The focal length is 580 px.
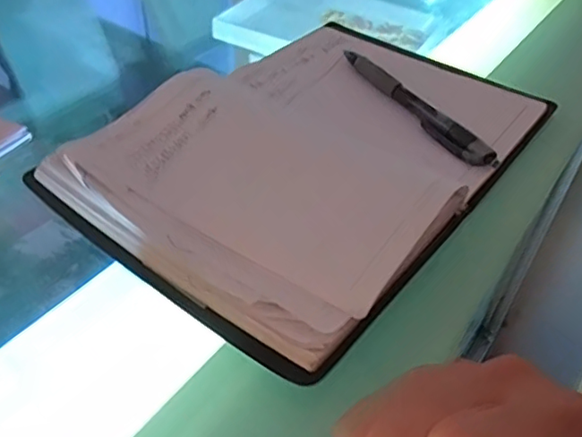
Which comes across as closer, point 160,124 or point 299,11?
point 160,124

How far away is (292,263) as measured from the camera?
0.793 ft

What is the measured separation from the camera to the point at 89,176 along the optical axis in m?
0.272

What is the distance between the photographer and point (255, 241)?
251 millimetres

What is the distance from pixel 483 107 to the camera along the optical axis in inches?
14.61

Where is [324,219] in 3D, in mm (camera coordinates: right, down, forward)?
(15, 1, 259)

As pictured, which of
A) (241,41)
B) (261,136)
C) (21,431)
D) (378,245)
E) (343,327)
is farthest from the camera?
(241,41)

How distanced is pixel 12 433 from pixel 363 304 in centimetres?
50.1

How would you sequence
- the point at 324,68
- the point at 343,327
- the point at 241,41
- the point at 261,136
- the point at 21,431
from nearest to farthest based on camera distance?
1. the point at 343,327
2. the point at 261,136
3. the point at 324,68
4. the point at 21,431
5. the point at 241,41

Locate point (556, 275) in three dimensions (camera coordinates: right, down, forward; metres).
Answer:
(0.552, 0.118, 1.203)

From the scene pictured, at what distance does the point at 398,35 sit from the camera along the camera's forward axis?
2.786 ft

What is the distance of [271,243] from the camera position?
0.251 metres

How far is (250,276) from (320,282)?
2.9 cm

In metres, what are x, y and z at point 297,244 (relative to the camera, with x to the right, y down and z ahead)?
(0.003, 0.011, 0.250)

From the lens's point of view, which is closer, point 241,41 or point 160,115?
point 160,115

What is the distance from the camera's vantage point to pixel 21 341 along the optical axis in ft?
2.063

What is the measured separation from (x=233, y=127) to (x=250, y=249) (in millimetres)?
80

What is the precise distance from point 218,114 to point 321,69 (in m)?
0.100

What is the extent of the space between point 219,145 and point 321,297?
10.5 centimetres

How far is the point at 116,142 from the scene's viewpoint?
0.963 feet

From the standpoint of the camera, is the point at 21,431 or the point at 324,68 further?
the point at 21,431

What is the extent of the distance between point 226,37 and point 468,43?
333mm

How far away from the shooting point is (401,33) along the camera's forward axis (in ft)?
2.788
